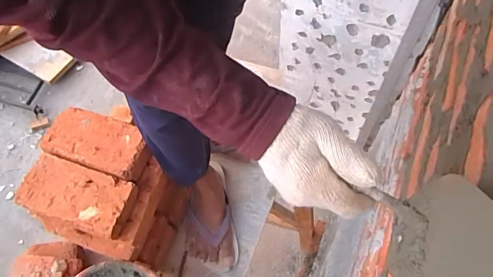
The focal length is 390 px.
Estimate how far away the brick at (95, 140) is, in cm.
73.5
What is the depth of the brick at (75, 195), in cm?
70.0
